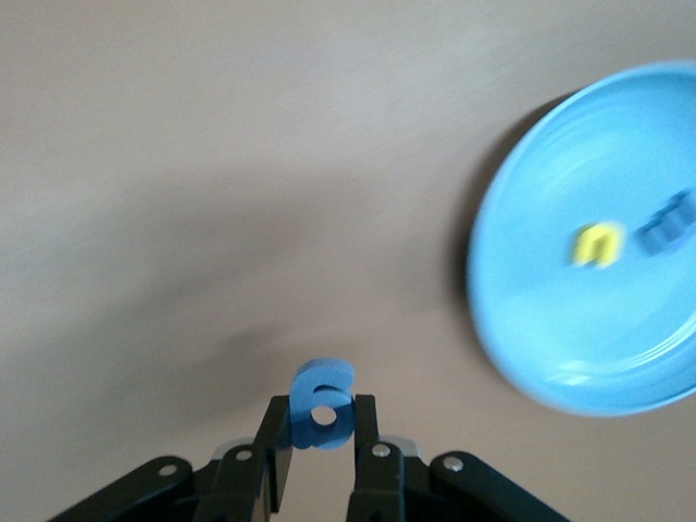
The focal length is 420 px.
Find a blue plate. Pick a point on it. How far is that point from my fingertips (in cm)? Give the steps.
Where the fingertips would meet: at (322, 415), depth ≈ 16.4 cm
Blue plate: at (581, 272), depth ≈ 25.2 cm
Forward = object depth - fingertip depth = 25.2 - 16.4 = 8.8 cm
Right of the fingertips ≈ 15.0 cm
Down from the fingertips ≈ -5.4 cm
Distance = √(forward² + right² + down²) = √(8.8² + 15.0² + (-5.4)²) = 18.2 cm
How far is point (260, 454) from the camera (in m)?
0.116
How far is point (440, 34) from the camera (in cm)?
21.7
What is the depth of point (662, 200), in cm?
24.7
